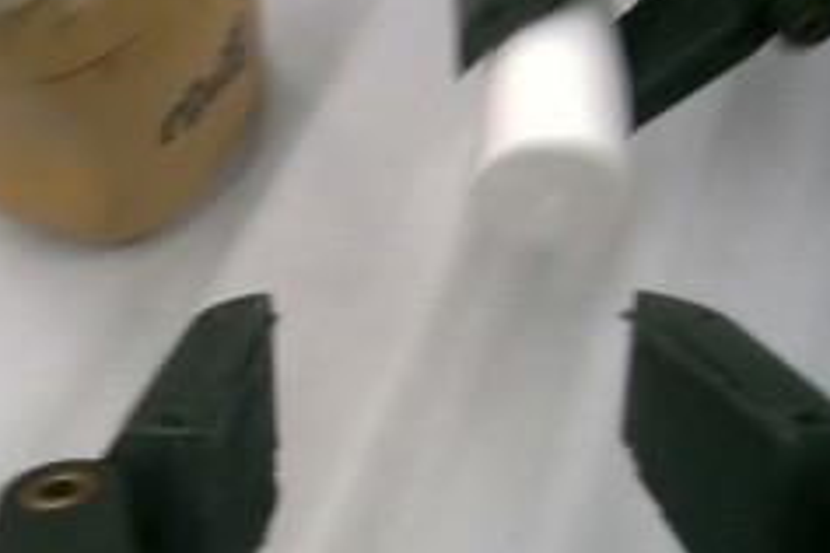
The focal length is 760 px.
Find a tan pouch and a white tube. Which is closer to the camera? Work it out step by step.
Tan pouch: at (85, 106), depth ~ 14.3 cm
White tube: at (555, 169), depth ~ 11.8 cm
Depths: 11.8 < 14.3
Closer to the camera: white tube
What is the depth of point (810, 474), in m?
0.061
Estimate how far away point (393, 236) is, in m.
0.191
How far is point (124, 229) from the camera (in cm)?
17.6
